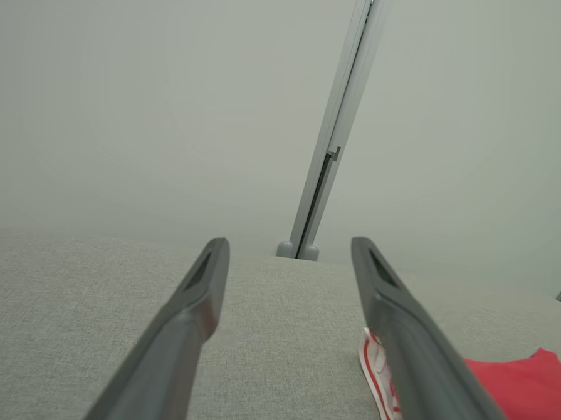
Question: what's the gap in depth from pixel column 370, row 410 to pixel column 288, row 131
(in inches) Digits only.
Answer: 17.8

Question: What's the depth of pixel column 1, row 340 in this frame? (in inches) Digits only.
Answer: 8.9

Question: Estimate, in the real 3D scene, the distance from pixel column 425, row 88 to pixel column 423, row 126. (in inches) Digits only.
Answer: 3.3

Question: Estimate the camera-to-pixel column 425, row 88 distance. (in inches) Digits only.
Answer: 26.6

